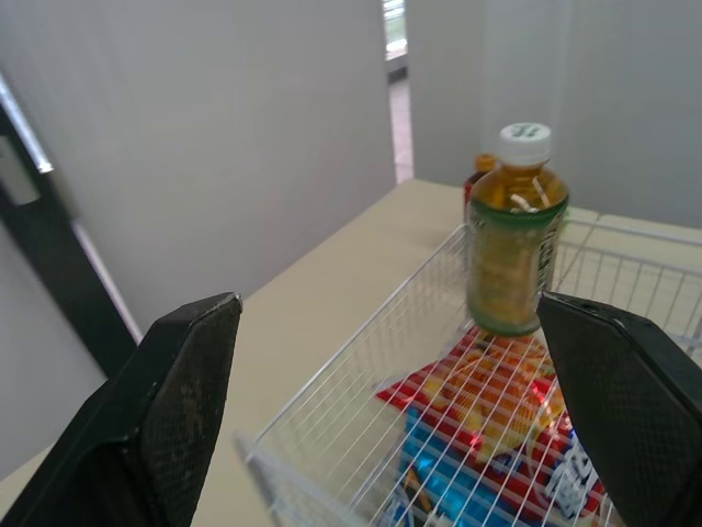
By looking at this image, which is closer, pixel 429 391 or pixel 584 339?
pixel 584 339

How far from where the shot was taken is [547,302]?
0.323ft

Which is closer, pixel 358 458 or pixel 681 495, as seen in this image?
pixel 681 495

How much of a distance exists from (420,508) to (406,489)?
19mm

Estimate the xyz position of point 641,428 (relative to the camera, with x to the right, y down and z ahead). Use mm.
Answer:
(45, 26, 67)

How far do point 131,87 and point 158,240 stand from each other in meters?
0.23

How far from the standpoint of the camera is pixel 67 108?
20.89 inches

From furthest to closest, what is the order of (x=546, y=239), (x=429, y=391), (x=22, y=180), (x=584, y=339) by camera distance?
(x=22, y=180) → (x=429, y=391) → (x=546, y=239) → (x=584, y=339)

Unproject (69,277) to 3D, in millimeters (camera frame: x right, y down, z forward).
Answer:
(-383, 16, 578)

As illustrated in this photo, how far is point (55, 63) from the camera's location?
0.51 meters

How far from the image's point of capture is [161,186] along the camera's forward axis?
655 mm

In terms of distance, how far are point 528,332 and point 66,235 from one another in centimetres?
56.4

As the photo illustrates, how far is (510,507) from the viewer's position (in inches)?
11.11

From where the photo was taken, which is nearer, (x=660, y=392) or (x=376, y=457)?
(x=660, y=392)

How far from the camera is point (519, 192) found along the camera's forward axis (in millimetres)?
264

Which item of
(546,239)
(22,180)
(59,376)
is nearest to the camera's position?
(546,239)

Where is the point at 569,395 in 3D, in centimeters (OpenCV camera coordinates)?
(4.5, 2.7, 8.9)

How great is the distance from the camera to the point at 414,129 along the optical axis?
106.4cm

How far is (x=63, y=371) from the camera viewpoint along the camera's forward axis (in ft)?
2.07

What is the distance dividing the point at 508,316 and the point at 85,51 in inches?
22.82

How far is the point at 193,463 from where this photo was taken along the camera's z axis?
0.07 metres

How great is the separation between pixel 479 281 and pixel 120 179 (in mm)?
527

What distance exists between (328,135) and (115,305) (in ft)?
1.65
